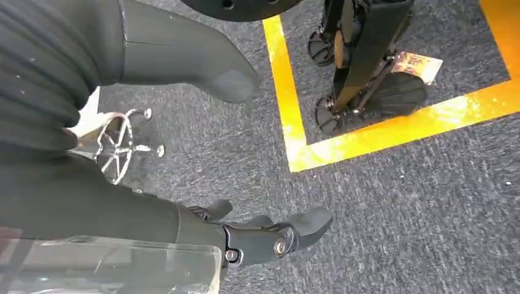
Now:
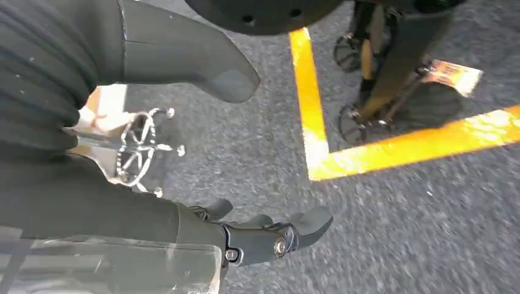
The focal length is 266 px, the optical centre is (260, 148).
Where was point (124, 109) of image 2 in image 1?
[99, 112]
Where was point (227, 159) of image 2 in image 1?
[208, 157]
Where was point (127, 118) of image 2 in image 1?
[102, 120]
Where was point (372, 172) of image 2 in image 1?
[349, 160]
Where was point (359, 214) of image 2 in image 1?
[339, 200]
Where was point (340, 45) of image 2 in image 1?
[313, 40]
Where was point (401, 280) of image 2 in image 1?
[380, 259]
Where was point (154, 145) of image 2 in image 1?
[133, 146]
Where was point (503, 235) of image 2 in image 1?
[468, 209]
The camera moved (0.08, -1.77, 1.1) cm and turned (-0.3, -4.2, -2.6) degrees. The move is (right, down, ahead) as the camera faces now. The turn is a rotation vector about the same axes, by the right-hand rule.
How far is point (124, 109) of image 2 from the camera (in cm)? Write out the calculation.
Match in image 1: (99, 112)
Lens distortion: small
Without the rotation = (99, 112) rotated by (0.3, 4.2, 2.6) degrees = (126, 105)
Parallax in y = 105 - 109 = -4 px, too small to triangulate
Depth by eye ≈ 132.9 cm
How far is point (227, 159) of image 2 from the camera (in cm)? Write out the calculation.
Match in image 1: (208, 157)
Lens distortion: small
Without the rotation = (208, 157) rotated by (0.3, 4.2, 2.6) degrees = (228, 154)
Parallax in y = 154 - 159 = -5 px, too small to triangulate
Depth by eye ≈ 83.7 cm
